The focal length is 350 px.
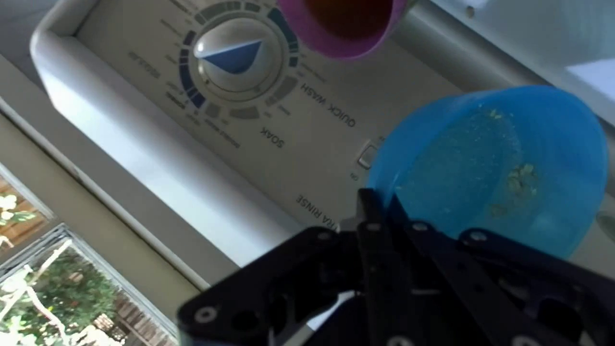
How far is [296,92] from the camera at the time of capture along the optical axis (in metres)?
0.254

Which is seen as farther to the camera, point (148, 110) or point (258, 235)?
point (148, 110)

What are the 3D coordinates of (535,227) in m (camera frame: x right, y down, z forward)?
(0.121, 0.028, 0.190)

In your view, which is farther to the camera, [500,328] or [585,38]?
[585,38]

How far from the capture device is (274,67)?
0.256 m

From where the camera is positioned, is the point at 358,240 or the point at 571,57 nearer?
the point at 358,240

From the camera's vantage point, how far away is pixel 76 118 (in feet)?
0.985

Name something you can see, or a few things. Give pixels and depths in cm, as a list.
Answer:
- blue bowl (481,158): 19.3 cm

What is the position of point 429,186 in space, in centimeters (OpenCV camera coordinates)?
(6.6, 0.7, 19.5)

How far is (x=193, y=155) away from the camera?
252 millimetres

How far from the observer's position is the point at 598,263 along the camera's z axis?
22.6 centimetres

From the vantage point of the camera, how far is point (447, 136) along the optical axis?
0.185 meters

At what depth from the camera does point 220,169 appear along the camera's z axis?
0.826 ft

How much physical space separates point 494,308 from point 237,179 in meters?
0.197

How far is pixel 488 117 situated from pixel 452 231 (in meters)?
0.068

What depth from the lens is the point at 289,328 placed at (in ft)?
0.346

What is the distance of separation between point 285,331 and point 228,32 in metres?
0.190

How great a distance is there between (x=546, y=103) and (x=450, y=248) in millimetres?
101
